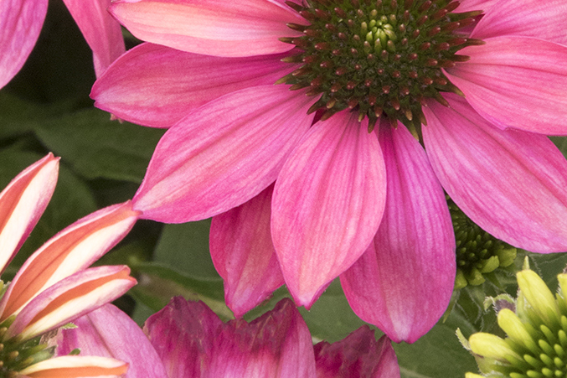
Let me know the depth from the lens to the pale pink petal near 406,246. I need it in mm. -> 273 mm
